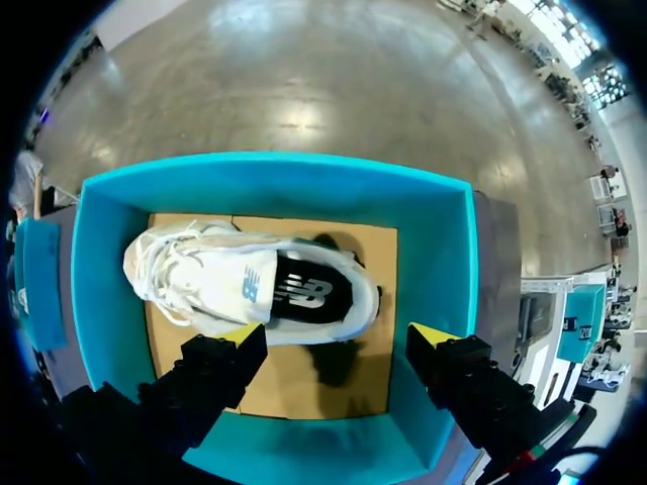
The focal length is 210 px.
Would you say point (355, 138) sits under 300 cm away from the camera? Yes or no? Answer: yes
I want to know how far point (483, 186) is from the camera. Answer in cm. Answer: 130.9 cm
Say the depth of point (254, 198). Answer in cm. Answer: 18.2 cm
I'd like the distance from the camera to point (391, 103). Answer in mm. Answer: 1222 mm
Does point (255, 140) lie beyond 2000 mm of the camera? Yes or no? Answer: no
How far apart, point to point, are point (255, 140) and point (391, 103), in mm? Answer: 969 mm
